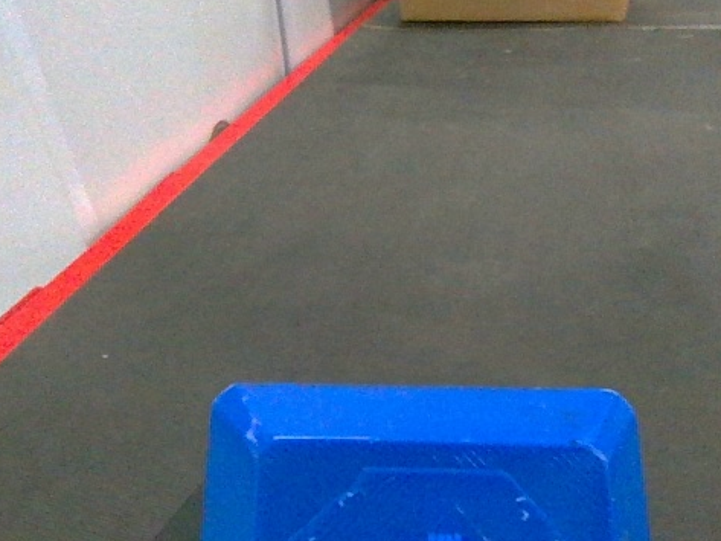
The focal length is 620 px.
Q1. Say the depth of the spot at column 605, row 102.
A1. 91 cm.

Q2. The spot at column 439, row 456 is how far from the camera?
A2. 6 cm.

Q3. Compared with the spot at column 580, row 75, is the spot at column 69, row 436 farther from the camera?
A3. Nope.

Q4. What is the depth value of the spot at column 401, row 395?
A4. 7 cm.

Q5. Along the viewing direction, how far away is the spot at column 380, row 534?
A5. 6 cm.

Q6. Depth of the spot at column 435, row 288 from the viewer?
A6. 56 cm.

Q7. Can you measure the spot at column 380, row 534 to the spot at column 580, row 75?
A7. 108 cm.

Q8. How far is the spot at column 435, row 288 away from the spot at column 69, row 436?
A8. 32 cm.

